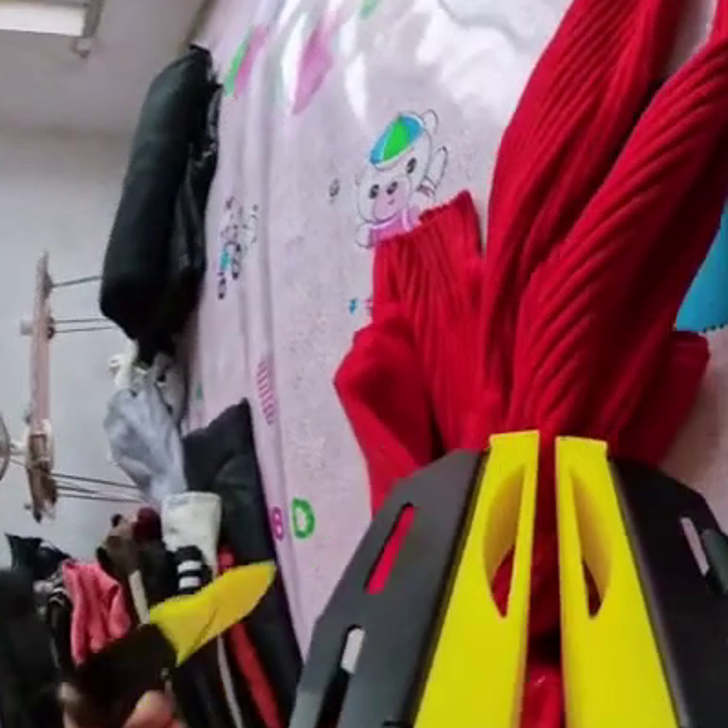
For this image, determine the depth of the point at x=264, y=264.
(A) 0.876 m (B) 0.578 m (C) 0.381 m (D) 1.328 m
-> (B) 0.578 m
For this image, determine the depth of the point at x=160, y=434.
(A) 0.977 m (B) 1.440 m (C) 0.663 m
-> (A) 0.977 m
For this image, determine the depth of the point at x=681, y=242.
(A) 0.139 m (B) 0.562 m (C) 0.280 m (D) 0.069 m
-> (A) 0.139 m
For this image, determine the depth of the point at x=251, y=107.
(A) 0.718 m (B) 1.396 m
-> (A) 0.718 m
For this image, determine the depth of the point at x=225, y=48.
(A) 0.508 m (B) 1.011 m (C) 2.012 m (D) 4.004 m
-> (B) 1.011 m
